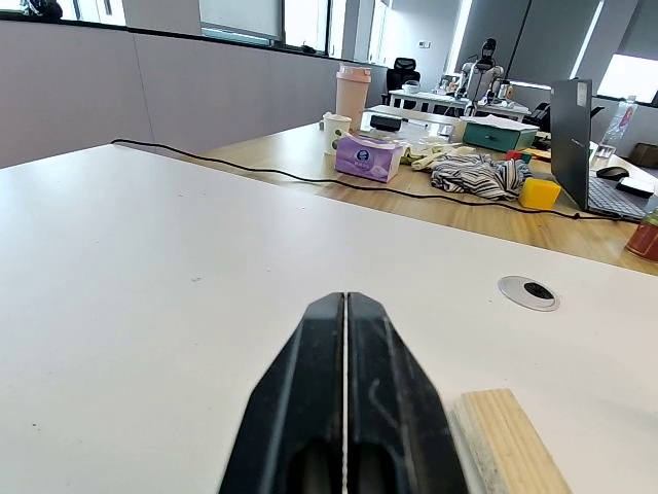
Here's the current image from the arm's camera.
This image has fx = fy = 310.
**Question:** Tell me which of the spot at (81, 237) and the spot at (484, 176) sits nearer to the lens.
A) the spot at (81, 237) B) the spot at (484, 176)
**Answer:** A) the spot at (81, 237)

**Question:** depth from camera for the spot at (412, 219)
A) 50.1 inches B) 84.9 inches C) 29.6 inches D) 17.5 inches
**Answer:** D) 17.5 inches

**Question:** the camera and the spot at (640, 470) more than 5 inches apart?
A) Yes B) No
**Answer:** A) Yes

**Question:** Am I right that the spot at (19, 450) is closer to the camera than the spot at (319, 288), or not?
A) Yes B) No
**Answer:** A) Yes

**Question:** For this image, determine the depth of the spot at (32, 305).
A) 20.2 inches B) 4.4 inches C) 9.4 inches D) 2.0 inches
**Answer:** C) 9.4 inches

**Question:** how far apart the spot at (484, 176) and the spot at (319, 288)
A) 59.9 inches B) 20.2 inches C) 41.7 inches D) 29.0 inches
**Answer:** B) 20.2 inches

